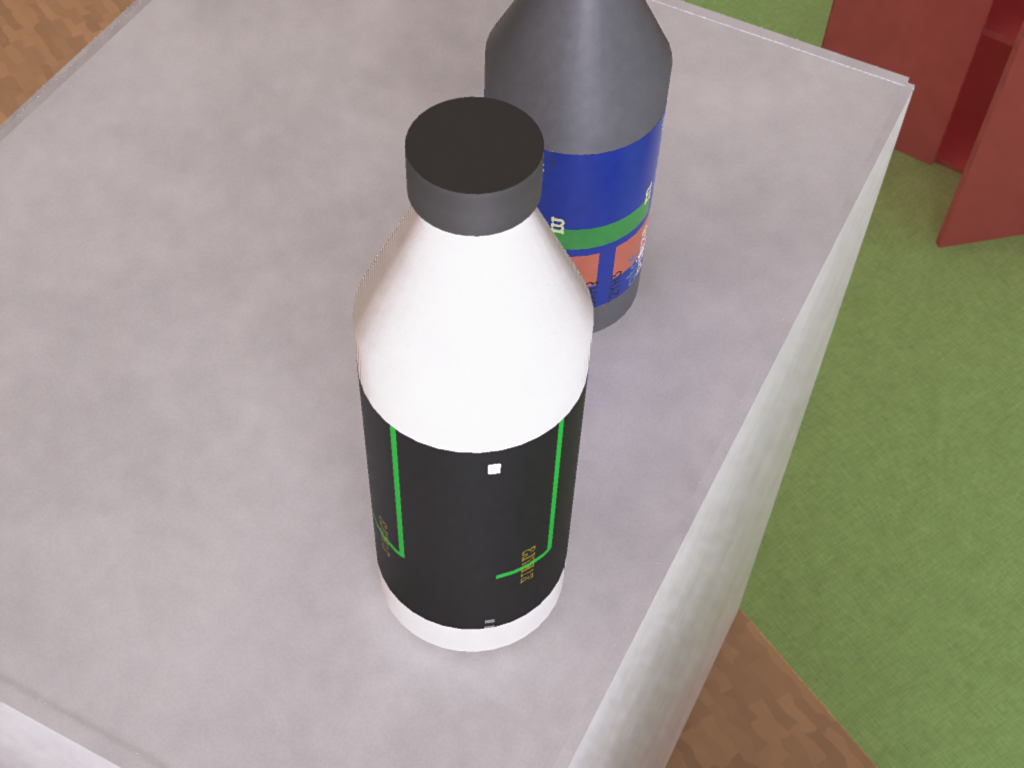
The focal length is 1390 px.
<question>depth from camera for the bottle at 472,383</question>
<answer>roughly 32.3 cm</answer>
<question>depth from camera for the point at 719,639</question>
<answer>roughly 90.1 cm</answer>
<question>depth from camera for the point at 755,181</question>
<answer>roughly 55.4 cm</answer>
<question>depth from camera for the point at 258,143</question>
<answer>roughly 55.9 cm</answer>
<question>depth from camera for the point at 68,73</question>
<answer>roughly 59.3 cm</answer>
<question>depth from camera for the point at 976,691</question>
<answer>roughly 191.5 cm</answer>
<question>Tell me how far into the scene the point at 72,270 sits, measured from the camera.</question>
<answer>roughly 51.7 cm</answer>
